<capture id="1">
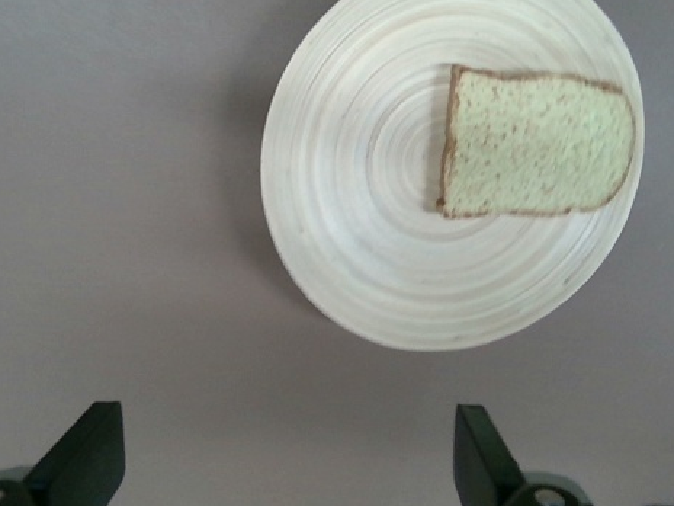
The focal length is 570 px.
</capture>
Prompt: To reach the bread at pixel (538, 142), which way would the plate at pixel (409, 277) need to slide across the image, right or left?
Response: right

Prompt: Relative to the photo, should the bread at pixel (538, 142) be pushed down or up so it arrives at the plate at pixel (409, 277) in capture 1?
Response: down

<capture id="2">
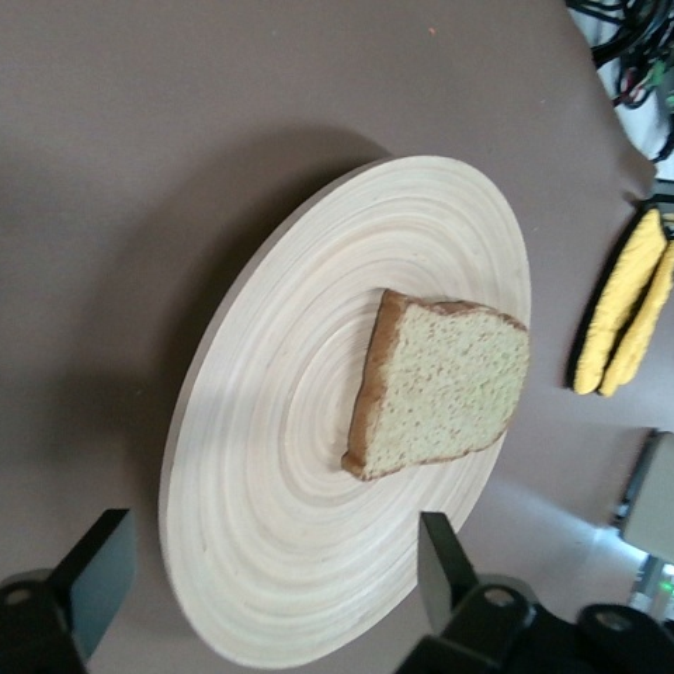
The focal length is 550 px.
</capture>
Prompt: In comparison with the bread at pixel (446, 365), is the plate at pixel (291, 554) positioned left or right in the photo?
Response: left

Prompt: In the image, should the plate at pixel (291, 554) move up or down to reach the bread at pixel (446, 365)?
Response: up

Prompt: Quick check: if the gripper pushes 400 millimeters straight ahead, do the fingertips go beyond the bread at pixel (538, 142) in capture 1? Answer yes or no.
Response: yes

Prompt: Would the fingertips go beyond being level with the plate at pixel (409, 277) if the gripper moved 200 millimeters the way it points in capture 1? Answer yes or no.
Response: no

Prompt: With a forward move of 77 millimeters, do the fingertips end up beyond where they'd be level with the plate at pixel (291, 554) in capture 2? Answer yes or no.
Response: no

